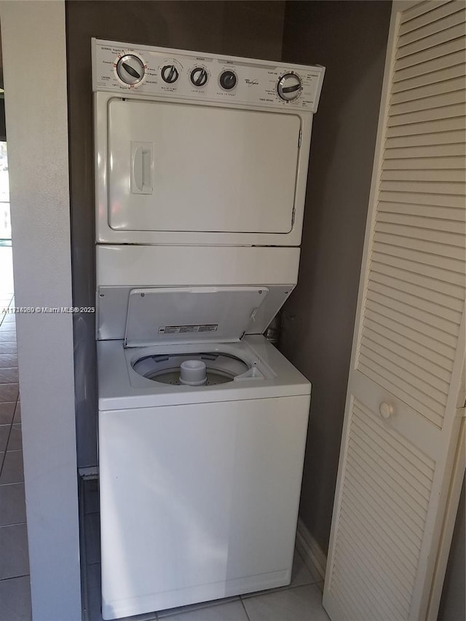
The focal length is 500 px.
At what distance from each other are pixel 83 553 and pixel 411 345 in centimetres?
157

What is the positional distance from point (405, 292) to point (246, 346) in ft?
2.76

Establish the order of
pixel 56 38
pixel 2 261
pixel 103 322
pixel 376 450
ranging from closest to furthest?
pixel 56 38 → pixel 376 450 → pixel 103 322 → pixel 2 261

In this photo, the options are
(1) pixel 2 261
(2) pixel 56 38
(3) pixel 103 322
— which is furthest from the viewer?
(1) pixel 2 261

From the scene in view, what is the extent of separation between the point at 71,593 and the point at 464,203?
1611 mm

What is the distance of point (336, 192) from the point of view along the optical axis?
1858mm

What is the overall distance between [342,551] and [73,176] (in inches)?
69.3

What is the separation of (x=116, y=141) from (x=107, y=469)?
101 centimetres

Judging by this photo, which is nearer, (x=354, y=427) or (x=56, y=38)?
(x=56, y=38)

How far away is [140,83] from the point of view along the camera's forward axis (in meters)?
1.47

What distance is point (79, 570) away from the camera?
1581 mm

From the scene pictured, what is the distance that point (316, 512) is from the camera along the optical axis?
208cm

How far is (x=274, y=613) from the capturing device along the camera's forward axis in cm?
185

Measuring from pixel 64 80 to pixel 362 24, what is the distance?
102 cm

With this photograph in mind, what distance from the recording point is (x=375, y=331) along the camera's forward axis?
1.51 meters

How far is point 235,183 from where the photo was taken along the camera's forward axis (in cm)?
166

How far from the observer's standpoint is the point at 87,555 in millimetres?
2051

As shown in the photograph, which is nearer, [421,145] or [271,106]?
[421,145]

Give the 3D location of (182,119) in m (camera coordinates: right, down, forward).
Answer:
(-0.16, -0.59, 1.56)

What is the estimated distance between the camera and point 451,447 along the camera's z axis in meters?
1.22

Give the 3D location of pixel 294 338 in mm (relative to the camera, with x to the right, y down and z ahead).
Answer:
(274, 123, 2236)

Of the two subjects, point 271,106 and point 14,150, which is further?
point 271,106

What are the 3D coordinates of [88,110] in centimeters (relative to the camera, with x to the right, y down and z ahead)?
(-58, -81, 202)
